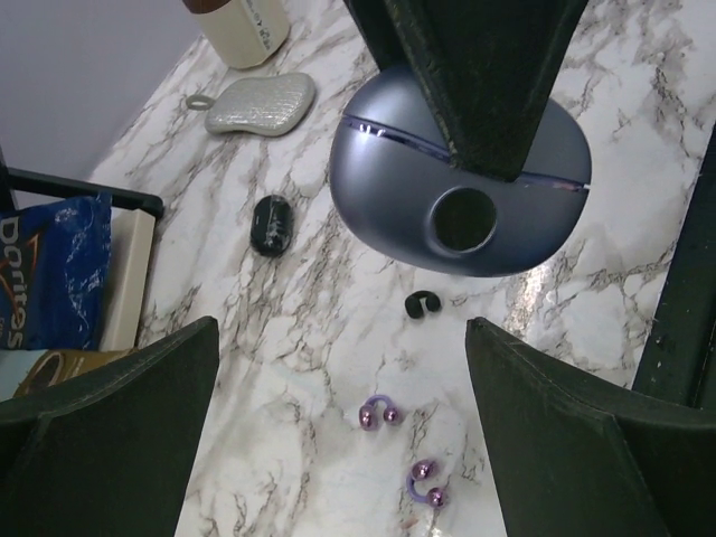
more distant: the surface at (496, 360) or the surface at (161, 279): the surface at (161, 279)
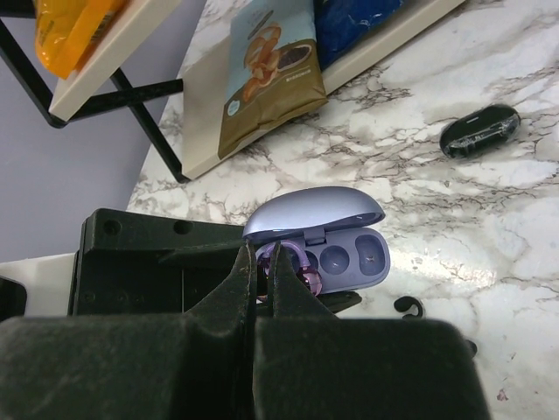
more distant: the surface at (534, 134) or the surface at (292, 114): the surface at (292, 114)
